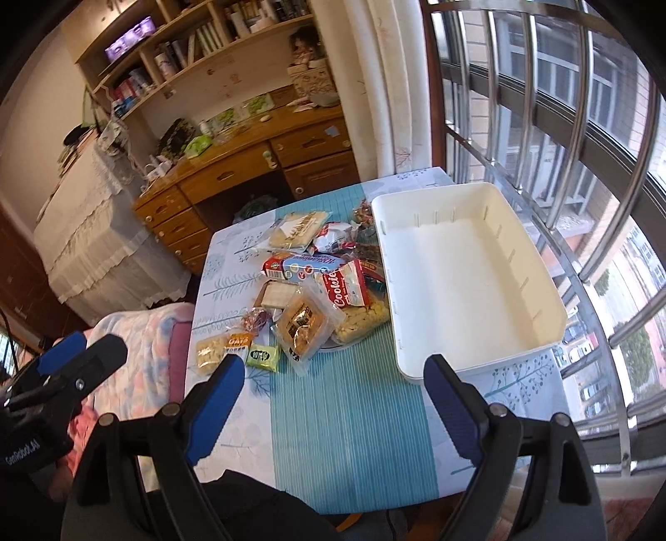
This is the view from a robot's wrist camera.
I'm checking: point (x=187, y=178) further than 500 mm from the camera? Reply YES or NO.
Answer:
YES
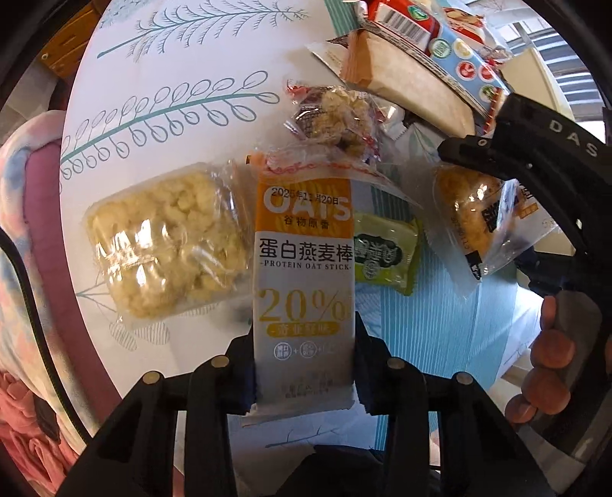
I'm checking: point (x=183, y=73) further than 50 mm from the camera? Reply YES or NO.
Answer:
YES
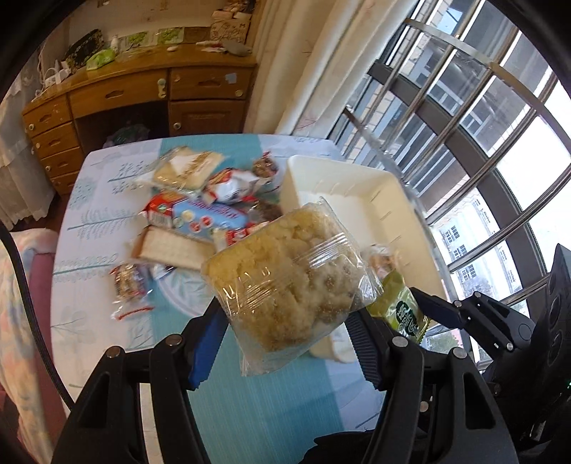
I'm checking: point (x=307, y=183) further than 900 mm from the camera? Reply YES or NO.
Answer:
NO
